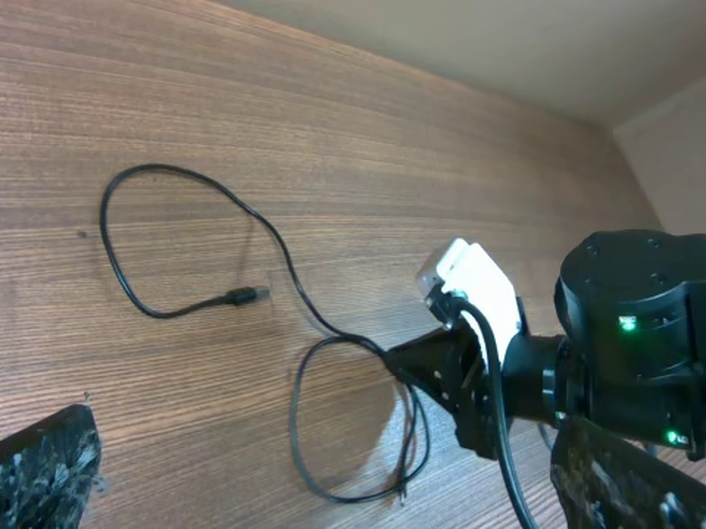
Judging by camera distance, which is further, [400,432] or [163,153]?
[400,432]

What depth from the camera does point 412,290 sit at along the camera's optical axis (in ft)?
1.497

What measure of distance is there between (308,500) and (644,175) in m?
1.037

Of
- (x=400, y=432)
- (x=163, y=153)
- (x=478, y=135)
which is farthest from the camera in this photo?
(x=478, y=135)

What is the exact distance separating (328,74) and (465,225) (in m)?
0.228

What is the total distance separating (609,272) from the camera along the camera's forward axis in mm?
236

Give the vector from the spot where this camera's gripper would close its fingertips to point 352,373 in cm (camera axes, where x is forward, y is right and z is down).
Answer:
(28.0, 0.4, 5.2)

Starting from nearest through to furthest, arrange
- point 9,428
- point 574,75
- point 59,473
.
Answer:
point 59,473, point 9,428, point 574,75

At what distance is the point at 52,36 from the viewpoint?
33.3 cm

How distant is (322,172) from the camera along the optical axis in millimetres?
446

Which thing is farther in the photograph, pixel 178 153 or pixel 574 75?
pixel 574 75

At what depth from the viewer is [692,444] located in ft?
0.820

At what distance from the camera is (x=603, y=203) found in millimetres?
853

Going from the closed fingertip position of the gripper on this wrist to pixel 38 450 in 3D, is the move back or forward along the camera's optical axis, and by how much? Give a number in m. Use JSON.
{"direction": "back", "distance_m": 0.021}

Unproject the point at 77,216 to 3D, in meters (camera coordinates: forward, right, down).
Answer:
(0.293, -0.175, -0.030)

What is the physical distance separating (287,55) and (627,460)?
49.0cm

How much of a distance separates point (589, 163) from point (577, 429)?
91.9 cm

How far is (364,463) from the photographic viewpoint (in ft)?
1.140

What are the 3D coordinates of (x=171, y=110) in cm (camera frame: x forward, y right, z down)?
(37.0, -14.4, -12.2)

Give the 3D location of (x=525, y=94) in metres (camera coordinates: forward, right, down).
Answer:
(0.819, 0.292, -0.288)

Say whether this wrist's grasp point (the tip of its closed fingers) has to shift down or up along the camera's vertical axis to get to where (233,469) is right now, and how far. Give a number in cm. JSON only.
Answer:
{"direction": "down", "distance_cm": 9.2}

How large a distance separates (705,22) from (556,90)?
0.236 meters

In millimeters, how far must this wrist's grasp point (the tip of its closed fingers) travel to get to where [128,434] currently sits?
216

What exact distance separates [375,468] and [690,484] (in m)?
0.310

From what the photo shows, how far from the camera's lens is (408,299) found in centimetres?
44.7

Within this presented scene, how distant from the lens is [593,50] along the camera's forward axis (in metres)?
0.762

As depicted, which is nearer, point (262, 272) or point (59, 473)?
point (59, 473)
